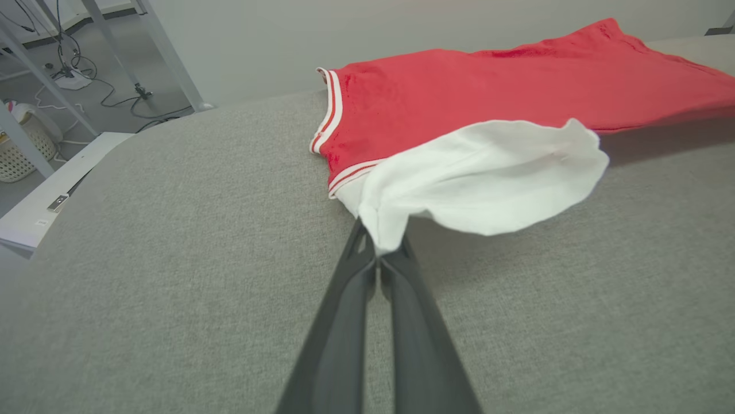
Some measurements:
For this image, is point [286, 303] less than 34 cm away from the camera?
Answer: yes
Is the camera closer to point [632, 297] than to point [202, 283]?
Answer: yes
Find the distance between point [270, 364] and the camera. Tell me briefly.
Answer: The camera is separated from point [270, 364] by 14.4 cm.
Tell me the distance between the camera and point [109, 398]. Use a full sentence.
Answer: As far as I can tell, point [109, 398] is 14.1 cm from the camera.
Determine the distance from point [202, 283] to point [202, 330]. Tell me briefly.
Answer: Point [202, 283] and point [202, 330] are 3.0 cm apart.
